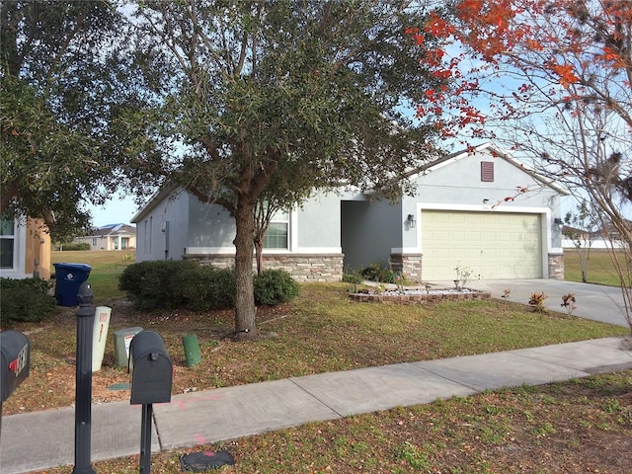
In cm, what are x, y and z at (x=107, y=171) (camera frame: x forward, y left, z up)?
(656, 278, 87)

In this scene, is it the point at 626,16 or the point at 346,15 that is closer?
the point at 626,16

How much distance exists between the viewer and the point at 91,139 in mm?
5602

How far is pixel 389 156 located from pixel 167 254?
36.4 ft

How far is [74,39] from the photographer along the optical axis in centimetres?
683

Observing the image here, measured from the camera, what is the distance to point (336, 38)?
6.20m

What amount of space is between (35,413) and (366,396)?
11.0 ft

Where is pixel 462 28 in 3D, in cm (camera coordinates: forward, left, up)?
(616, -183, 261)

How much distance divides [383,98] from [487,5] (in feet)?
6.38

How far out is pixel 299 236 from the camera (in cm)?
1444

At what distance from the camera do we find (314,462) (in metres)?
3.77

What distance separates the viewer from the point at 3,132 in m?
5.16

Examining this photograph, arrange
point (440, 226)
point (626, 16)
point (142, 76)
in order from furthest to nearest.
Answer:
1. point (440, 226)
2. point (142, 76)
3. point (626, 16)

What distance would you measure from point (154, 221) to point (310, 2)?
1599 cm

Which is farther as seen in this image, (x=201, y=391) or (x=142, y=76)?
(x=142, y=76)

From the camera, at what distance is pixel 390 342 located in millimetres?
7906

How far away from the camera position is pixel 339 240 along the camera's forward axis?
14.9 metres

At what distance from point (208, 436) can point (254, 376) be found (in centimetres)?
180

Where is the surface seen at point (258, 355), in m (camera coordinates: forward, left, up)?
(6.87, 0.81, -1.66)

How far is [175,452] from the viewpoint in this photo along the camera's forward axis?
3.94 meters

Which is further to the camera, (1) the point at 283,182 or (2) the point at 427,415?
(1) the point at 283,182

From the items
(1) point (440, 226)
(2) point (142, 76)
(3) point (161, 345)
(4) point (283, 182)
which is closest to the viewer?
(3) point (161, 345)

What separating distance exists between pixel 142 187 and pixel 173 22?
9.19 feet
